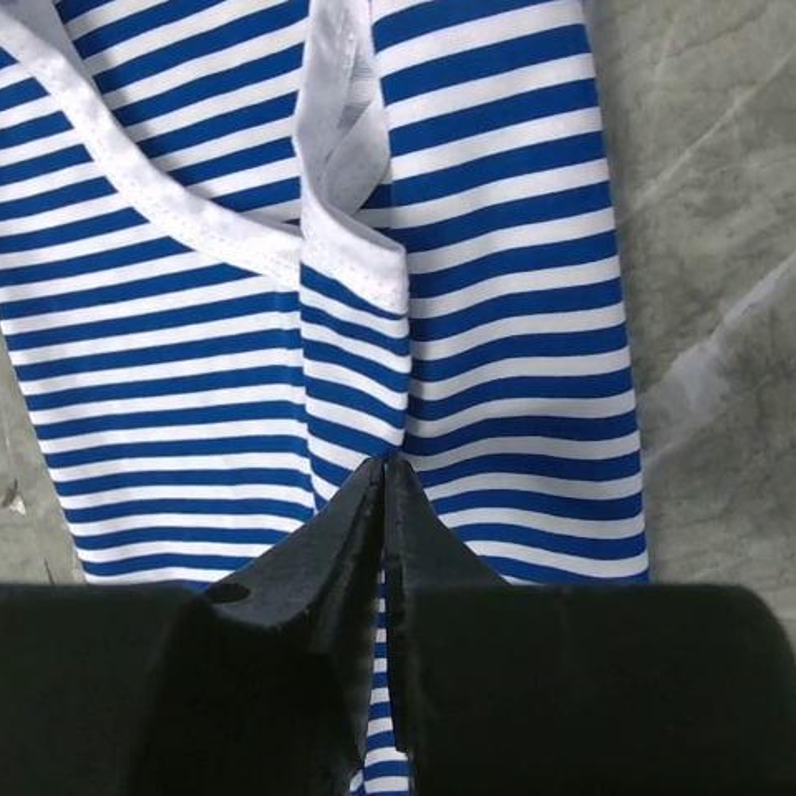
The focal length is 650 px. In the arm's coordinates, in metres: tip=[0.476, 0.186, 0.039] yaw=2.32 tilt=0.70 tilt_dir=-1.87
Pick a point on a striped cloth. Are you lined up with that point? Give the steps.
Striped cloth: pixel (292, 239)
Where the gripper would land if it went straight down: (387, 473)
Offset right in the picture ≈ -0.032 m
Offset up in the picture ≈ 0.051 m
Picture right, in the arm's axes = (cos(yaw), sin(yaw)) = (cos(2.32), sin(2.32)) = (-0.681, 0.732)
Picture up, in the arm's axes = (-sin(yaw), cos(yaw)) = (-0.732, -0.681)
Move = offset right · picture right + offset up · picture up = -0.032 · (-0.681, 0.732) + 0.051 · (-0.732, -0.681) = (-0.016, -0.058) m
Target = tip + move = (0.476, 0.186) + (-0.016, -0.058) = (0.460, 0.128) m
Length of the move = √((-0.016)² + (-0.058)²) = 0.060 m
Lined up (within 0.02 m)? 0.060 ≥ 0.02, so no
